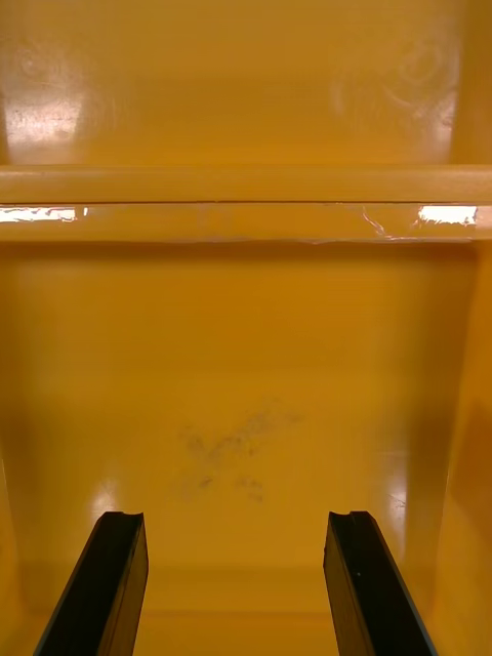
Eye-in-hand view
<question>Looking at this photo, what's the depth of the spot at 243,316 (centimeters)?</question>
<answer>In this image, the depth of the spot at 243,316 is roughly 24.5 centimeters.</answer>
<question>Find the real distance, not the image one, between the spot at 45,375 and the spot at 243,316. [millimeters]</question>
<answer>The distance separating the spot at 45,375 and the spot at 243,316 is roughly 131 millimeters.</answer>
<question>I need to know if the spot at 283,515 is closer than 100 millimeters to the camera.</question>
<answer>nope</answer>
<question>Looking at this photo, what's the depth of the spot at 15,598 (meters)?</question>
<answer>From the lens, the spot at 15,598 is about 0.287 meters away.</answer>
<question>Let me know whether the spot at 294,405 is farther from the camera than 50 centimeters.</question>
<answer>nope</answer>
